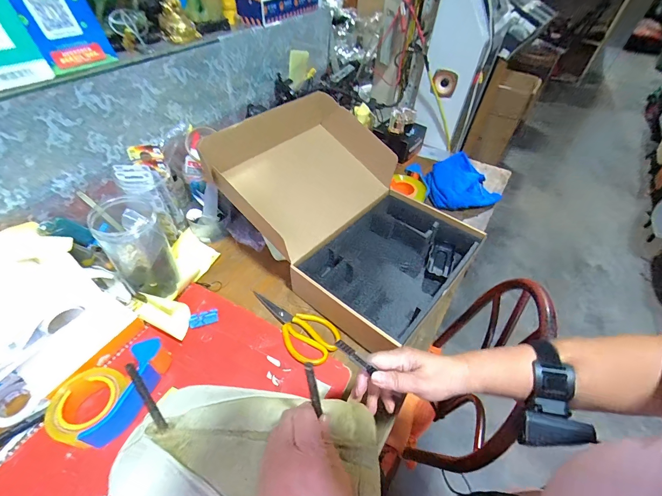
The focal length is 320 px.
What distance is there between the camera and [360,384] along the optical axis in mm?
359

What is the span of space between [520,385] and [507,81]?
2.097 meters

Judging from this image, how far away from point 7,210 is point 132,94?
30.1 cm

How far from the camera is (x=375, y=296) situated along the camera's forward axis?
0.642m

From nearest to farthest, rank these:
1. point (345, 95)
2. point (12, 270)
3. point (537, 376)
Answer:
point (537, 376) < point (12, 270) < point (345, 95)

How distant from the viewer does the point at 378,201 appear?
2.510 ft

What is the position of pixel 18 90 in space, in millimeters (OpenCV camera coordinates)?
(-485, -244, 490)

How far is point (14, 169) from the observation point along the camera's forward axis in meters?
0.521

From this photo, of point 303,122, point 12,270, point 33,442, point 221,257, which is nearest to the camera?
point 33,442

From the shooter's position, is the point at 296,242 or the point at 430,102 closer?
the point at 296,242

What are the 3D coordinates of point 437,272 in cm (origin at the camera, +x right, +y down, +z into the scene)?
(23.8, 5.5, 70.6)

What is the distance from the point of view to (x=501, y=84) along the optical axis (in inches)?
72.89

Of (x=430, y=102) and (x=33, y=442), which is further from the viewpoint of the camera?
(x=430, y=102)

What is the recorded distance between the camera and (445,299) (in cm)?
65.7

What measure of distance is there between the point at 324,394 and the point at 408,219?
43.7 cm

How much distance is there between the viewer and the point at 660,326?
1520mm

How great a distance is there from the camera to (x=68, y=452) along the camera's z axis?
1.493 feet

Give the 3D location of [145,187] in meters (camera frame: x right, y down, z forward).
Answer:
(-0.352, -0.114, 0.600)

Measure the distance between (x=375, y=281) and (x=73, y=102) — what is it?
0.642 m

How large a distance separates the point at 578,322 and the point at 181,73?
186.0cm

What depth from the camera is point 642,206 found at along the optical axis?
6.276 feet

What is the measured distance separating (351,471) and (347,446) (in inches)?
0.77

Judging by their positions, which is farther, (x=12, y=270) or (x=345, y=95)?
(x=345, y=95)
